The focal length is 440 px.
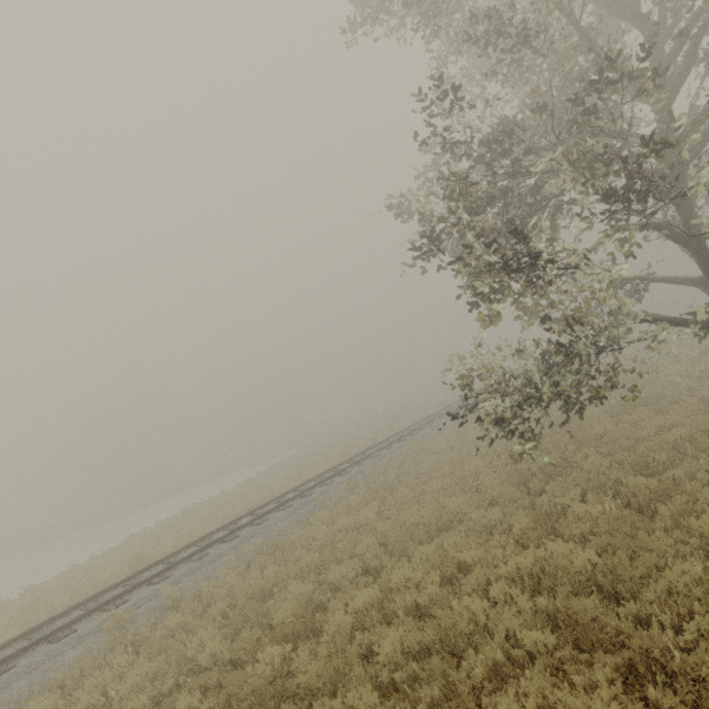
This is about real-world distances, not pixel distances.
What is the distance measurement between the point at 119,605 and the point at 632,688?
11.9 m

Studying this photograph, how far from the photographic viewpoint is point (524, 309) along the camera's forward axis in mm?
7445

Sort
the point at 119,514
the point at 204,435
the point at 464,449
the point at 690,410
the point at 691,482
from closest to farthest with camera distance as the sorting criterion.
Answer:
the point at 691,482 < the point at 690,410 < the point at 464,449 < the point at 119,514 < the point at 204,435

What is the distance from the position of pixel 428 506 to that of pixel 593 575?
19.8 feet

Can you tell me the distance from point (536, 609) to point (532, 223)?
6945 mm

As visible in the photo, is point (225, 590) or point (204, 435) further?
point (204, 435)

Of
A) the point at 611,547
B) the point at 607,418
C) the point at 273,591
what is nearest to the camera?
the point at 611,547

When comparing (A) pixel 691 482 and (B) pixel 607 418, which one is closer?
(A) pixel 691 482

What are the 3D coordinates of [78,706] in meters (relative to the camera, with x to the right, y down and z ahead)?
(-4.44, 5.72, 7.25)

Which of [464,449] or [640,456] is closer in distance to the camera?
[640,456]

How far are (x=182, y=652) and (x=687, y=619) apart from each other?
7.91 metres

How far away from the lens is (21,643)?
11.6 m

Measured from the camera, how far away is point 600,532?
704cm

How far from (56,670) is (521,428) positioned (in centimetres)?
1522

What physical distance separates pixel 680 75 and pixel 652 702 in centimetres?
1132

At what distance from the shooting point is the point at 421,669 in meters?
5.61

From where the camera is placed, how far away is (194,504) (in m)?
29.5

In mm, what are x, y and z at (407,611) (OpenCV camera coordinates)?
(895, 4255, 7122)
